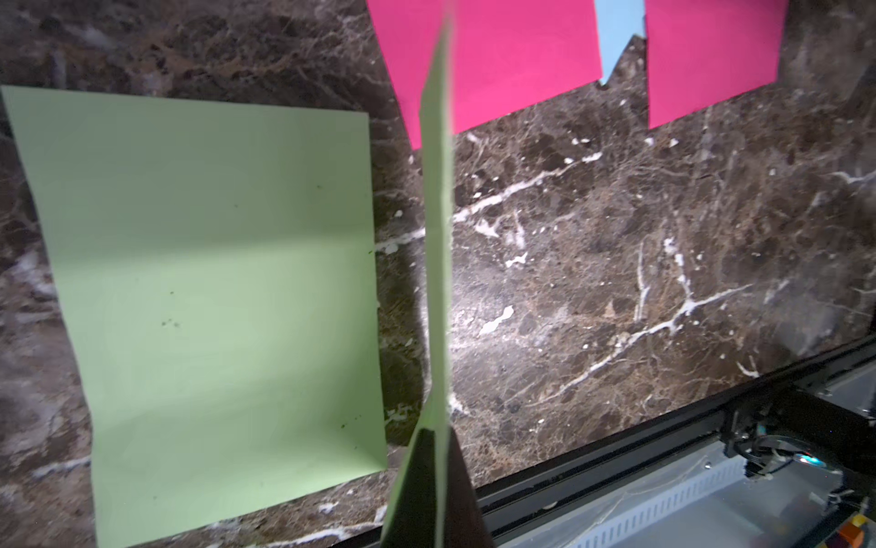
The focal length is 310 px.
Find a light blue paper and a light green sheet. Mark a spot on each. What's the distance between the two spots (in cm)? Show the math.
Light blue paper: pixel (612, 19), depth ≈ 21.1 cm
Light green sheet: pixel (205, 206), depth ≈ 15.4 cm
Gap in the image plane ≈ 27.2 cm
Depth gap = 21.1 − 15.4 = 5.7 cm
Total distance = √(gap in the image plane² + depth gap²) = √(27.2² + 5.7²) = 27.8 cm
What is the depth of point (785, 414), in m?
0.37
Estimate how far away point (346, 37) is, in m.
0.16
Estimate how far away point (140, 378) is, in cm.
15.7
